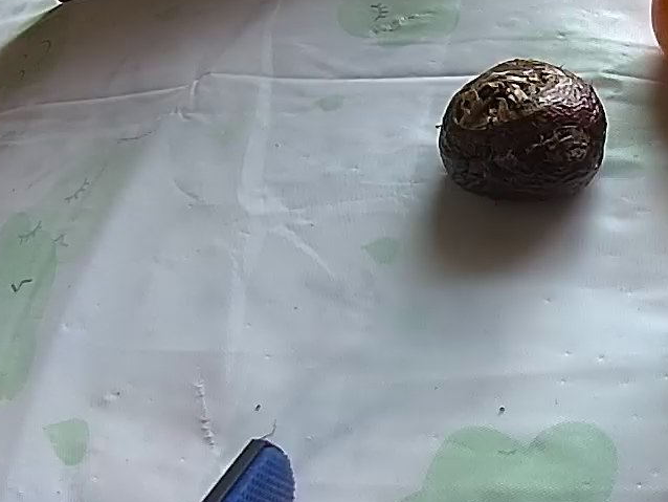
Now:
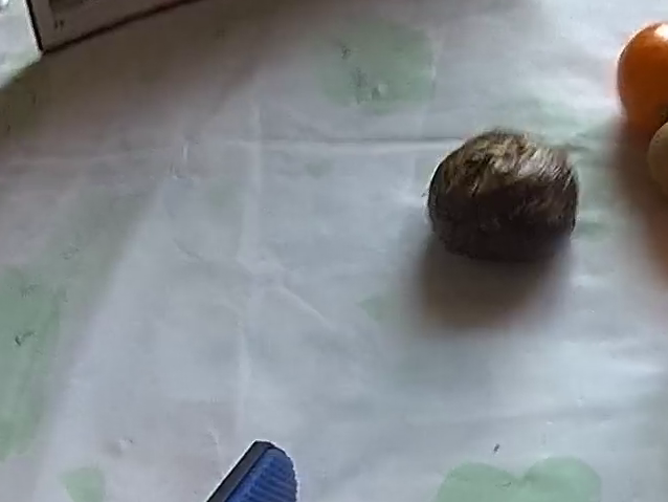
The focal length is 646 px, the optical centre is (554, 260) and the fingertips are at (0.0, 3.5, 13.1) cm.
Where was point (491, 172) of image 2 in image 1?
[508, 101]
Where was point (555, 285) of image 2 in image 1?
[577, 227]
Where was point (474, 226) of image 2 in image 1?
[489, 162]
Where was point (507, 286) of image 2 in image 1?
[524, 228]
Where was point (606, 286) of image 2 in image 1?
[634, 230]
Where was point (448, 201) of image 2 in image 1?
[461, 135]
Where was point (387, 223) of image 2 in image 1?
[399, 160]
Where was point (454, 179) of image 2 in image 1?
[469, 110]
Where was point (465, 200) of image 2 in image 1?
[479, 133]
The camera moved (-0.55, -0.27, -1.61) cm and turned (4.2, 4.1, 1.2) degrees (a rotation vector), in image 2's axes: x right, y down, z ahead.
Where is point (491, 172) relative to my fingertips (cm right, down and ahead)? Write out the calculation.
In image 1: (508, 101)
Lens distortion: small
Corrected for the turn = (508, 101) rotated by (-4.2, -4.1, -1.2) degrees = (459, 151)
Disparity in x = 459 − 491 = -32 px
Pixels from centre = 459 − 554 = -95 px
Depth = (focal length × move right − pixels from centre × move ahead) ÷ disparity = (646 × (-0.55) − (-95) × (-1.61)) ÷ (-32) = (-355.3 − 152.95) ÷ (-32) = -508.25 ÷ (-32) = 15.9 cm
Right of the camera = (x − centre x) × depth ÷ focal length = (491 − 554) × 15.9 ÷ 646 = -1.6 cm
Down from the camera = (y − centre y) × depth ÷ focal length = (172 − 260) × 15.9 ÷ 646 = -2.2 cm
From the fingertips = (right, down, depth) − fingertips = (-1.6, -2.2, 15.9) − (0.0, 3.5, 13.1) = (-1.6, -5.7, 2.8) cm
Between the fingers? no
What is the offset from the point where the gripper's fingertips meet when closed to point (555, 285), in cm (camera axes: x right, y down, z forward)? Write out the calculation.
In image 1: (577, 227)
Lens distortion: small
Corrected for the turn = (577, 227) rotated by (-4.2, -4.1, -1.2) degrees = (531, 274)
Disparity in x = 531 − 555 = -24 px
Pixels from centre = 531 − 554 = -23 px
Depth = (focal length × move right − pixels from centre × move ahead) ÷ disparity = (646 × (-0.55) − (-23) × (-1.61)) ÷ (-24) = (-355.3 − 37.03) ÷ (-24) = -392.33 ÷ (-24) = 16.3 cm
Right of the camera = (x − centre x) × depth ÷ focal length = (555 − 554) × 16.3 ÷ 646 = 0.0 cm
Down from the camera = (y − centre y) × depth ÷ focal length = (285 − 260) × 16.3 ÷ 646 = 0.6 cm
From the fingertips = (right, down, depth) − fingertips = (0.0, 0.6, 16.3) − (0.0, 3.5, 13.1) = (0.0, -2.9, 3.2) cm
Between the fingers? no
